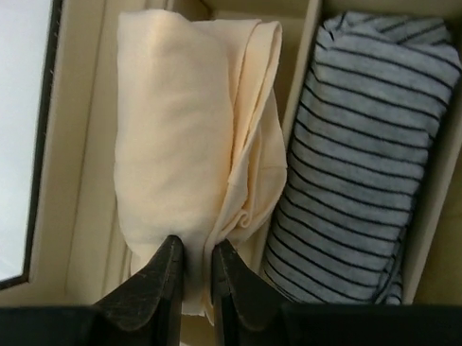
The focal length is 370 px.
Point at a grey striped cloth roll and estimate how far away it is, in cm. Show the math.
Location: (383, 74)
Edge pixels: (292, 140), (422, 174)
Size in the image = √((422 - 292)² + (174 - 140)²) = 134 px
Physical size ≈ 4.8 cm
Distance = focal length × physical size / size in the image = 370 × 4.8 / 134 = 13.3 cm
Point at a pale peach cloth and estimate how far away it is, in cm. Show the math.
Location: (200, 149)
Edge pixels: (200, 22), (200, 313)
Size in the image = 313 - 22 = 291 px
Physical size ≈ 10.9 cm
Distance = focal length × physical size / size in the image = 370 × 10.9 / 291 = 13.9 cm
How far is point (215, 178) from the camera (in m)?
0.132
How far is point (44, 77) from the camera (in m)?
0.153
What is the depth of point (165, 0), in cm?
15.7
